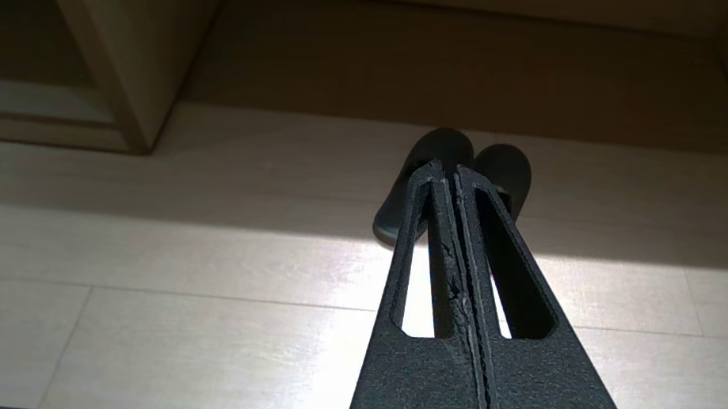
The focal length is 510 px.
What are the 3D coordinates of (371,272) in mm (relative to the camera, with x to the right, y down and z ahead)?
(14, 106, 796)

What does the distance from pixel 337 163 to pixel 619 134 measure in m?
0.56

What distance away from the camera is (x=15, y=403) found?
68.0 cm

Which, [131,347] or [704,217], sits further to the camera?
[704,217]

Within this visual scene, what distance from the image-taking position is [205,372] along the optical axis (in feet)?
2.33

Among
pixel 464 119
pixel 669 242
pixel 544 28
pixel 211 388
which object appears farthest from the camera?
pixel 544 28

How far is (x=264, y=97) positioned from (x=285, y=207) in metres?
0.26

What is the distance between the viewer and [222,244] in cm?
82.2

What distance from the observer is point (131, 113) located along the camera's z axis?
835 mm

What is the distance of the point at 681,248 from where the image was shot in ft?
2.71

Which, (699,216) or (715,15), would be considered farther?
(715,15)

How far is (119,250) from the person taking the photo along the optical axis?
81.2 cm

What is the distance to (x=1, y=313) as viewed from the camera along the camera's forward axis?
75.3 cm

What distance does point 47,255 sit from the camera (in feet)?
2.65

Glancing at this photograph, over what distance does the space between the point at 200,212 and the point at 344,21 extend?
54.9cm

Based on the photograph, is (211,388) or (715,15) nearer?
(211,388)

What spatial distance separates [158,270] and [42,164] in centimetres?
30.3

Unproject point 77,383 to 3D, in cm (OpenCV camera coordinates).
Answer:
(-37.2, 23.4, 70.0)

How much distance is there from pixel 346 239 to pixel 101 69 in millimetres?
435

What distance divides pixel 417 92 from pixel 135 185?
0.54 metres

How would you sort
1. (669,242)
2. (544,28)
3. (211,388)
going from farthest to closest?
(544,28), (669,242), (211,388)

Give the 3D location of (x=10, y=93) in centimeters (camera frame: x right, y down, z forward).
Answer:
(-57.9, -18.3, 88.7)

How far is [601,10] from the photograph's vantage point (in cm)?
112.7
